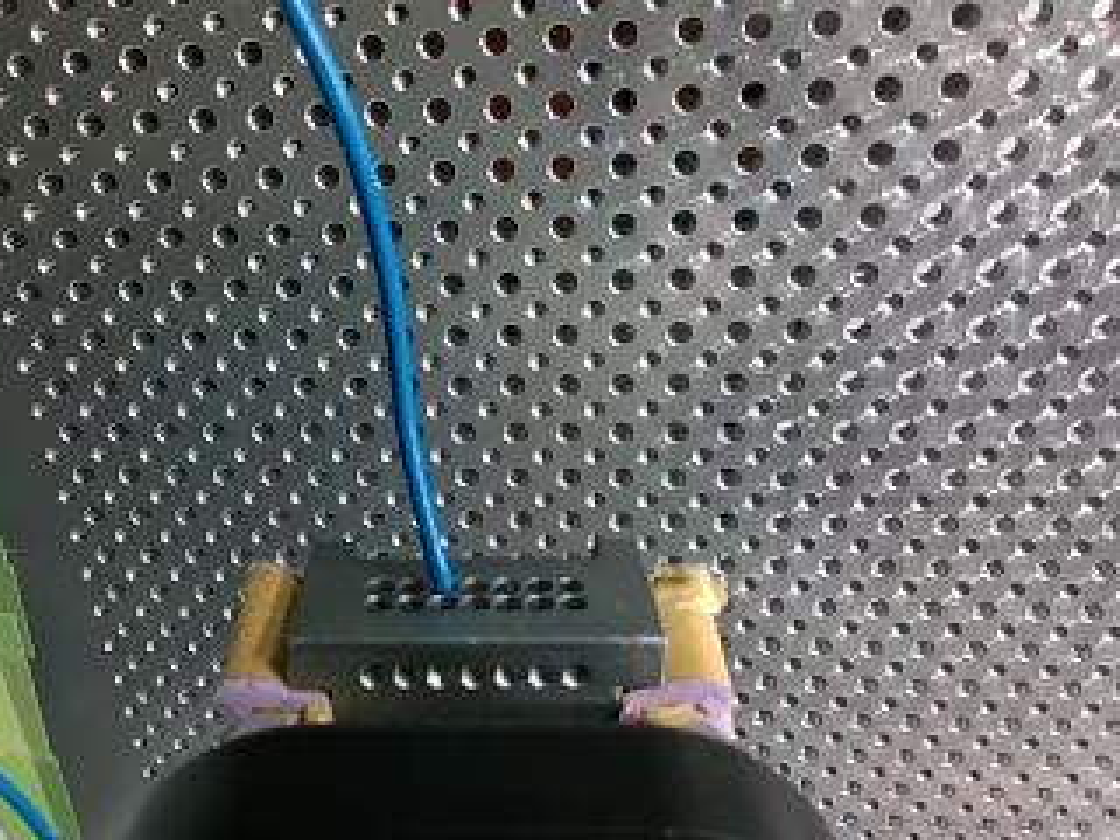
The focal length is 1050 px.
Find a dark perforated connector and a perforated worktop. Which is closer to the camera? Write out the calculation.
Dark perforated connector: at (474, 642), depth: about 11.3 cm
Perforated worktop: at (855, 351), depth: about 36.9 cm
Comparison: 11.3 < 36.9
Closer to the camera: dark perforated connector
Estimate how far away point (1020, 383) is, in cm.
36.9
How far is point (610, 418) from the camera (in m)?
0.394
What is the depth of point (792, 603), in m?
0.426
